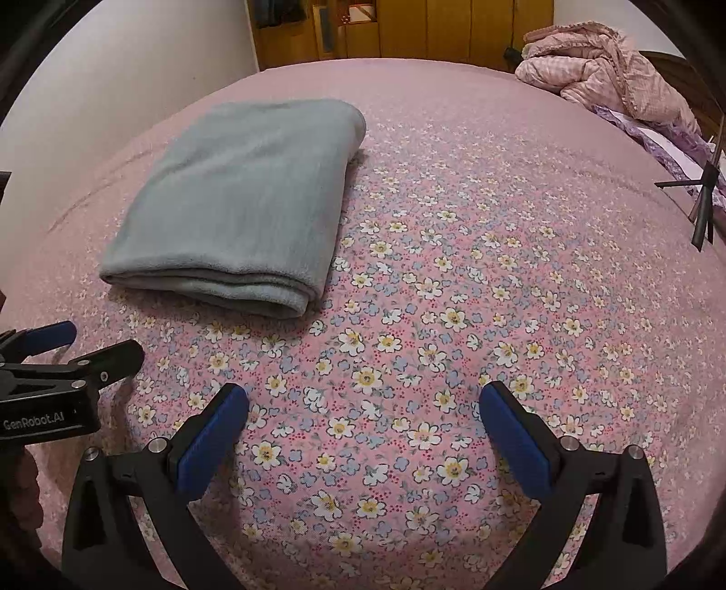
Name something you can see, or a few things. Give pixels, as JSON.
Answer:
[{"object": "black tripod", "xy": [703, 199]}]

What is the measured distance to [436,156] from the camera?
22.9 cm

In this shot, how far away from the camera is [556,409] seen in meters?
0.101

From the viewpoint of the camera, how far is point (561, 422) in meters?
0.097

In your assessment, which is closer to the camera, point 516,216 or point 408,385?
point 408,385

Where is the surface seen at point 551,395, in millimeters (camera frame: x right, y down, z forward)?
(89, 42, 104)

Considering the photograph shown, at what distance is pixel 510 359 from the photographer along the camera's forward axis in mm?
117

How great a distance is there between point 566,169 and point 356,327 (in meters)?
0.302

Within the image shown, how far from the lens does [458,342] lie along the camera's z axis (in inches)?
4.88

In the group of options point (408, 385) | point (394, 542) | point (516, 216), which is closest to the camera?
point (394, 542)

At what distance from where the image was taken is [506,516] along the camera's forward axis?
0.259ft

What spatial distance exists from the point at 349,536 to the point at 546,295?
0.511 feet

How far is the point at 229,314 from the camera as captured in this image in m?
0.140

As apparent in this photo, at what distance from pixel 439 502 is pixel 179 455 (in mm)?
94

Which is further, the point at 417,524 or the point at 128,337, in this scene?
the point at 128,337

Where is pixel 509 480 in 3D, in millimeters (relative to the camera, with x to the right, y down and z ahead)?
(61, 72, 87)

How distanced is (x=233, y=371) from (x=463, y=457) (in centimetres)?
11.2

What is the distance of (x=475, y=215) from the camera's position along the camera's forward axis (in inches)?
6.95
